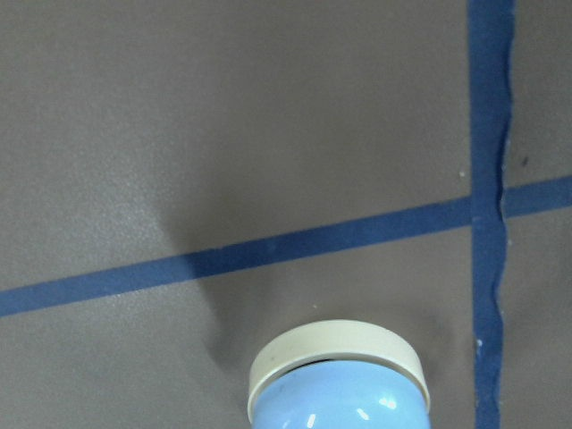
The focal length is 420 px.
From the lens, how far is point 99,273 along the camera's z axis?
147mm

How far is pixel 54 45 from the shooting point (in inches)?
4.47

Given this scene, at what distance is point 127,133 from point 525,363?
16.8 centimetres

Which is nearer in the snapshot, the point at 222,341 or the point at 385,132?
the point at 385,132

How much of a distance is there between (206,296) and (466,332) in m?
0.098

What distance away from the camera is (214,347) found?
0.163m

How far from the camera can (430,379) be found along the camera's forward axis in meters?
0.168

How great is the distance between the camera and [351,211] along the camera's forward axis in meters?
0.134

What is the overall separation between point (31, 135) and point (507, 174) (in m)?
0.146

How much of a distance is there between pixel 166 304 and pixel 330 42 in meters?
0.105

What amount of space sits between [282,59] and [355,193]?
0.046 m

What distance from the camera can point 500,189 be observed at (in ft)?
0.427

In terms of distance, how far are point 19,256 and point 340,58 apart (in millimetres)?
127

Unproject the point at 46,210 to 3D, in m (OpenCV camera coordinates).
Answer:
(-0.079, -0.002, 0.137)

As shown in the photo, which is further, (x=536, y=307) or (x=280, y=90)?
(x=536, y=307)

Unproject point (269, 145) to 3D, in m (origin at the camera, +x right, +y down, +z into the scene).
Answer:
(-0.005, -0.022, 0.125)

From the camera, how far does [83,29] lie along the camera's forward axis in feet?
0.366

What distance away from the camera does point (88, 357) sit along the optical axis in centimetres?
16.6

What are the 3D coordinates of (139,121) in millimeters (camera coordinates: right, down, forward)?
(-43, -28, 123)

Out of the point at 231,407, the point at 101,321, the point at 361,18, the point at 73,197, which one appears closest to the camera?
the point at 361,18

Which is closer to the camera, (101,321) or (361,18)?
(361,18)

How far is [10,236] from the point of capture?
0.466 feet

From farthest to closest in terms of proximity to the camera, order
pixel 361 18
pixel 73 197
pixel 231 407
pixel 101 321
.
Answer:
pixel 231 407
pixel 101 321
pixel 73 197
pixel 361 18
